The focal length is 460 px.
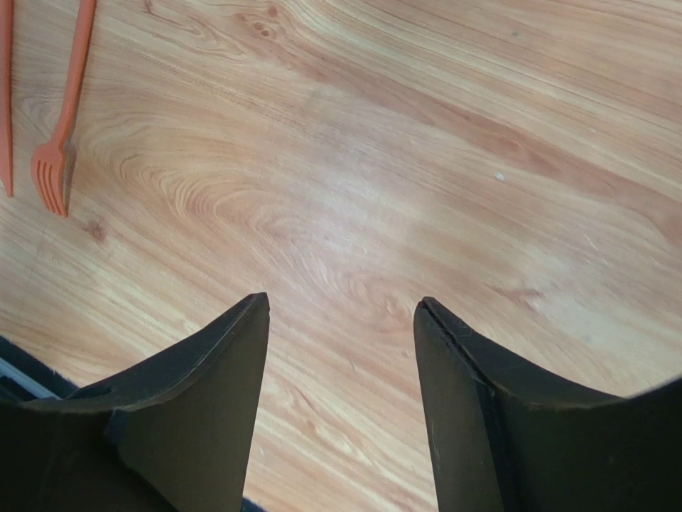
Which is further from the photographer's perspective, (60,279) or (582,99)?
(60,279)

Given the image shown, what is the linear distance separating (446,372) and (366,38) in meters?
0.185

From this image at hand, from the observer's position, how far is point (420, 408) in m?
0.255

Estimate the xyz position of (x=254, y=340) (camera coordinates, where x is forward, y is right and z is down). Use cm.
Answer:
(13.0, -2.4, 2.4)

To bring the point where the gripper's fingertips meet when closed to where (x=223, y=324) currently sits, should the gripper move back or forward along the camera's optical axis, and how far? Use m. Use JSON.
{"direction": "back", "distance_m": 0.034}

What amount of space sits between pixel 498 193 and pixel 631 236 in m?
0.063

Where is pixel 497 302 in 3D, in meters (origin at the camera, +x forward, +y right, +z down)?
(0.233, 0.080, 0.024)

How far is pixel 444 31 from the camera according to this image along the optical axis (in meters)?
0.218

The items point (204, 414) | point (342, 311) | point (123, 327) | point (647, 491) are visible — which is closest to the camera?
point (647, 491)

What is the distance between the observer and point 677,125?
0.648 ft

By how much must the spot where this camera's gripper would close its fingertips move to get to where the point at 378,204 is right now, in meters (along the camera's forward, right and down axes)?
(0.092, 0.020, -0.044)

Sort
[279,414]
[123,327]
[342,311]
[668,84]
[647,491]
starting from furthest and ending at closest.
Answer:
[123,327]
[279,414]
[342,311]
[668,84]
[647,491]

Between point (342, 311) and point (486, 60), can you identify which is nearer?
point (486, 60)

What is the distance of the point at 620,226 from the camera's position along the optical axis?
211mm

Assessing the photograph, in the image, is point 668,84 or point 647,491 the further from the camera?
point 668,84

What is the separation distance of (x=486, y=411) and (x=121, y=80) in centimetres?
28.5

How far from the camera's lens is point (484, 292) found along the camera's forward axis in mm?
234

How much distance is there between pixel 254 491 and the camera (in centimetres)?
29.8

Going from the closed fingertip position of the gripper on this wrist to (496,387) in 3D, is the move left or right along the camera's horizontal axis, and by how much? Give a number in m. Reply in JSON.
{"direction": "right", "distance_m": 0.026}

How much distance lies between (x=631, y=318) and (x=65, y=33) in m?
0.356

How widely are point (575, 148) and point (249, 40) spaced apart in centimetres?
17.6

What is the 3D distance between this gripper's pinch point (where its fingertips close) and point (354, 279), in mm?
104

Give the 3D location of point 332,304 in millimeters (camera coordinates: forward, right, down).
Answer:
(259, -5, 27)

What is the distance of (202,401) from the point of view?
0.084 meters

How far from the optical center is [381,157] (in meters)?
0.237

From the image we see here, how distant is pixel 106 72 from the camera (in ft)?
0.904

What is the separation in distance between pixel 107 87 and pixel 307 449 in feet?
0.828
